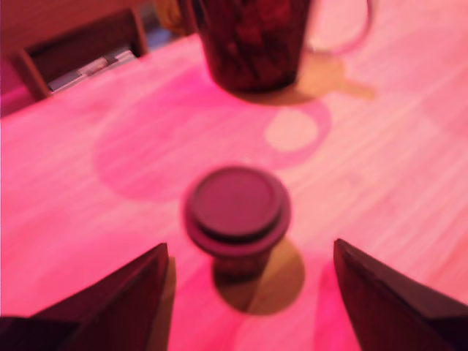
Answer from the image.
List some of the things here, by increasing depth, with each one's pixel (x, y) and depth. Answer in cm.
1. dark round knob: [238, 214]; 9.9 cm
2. dark mug: [248, 45]; 17.9 cm

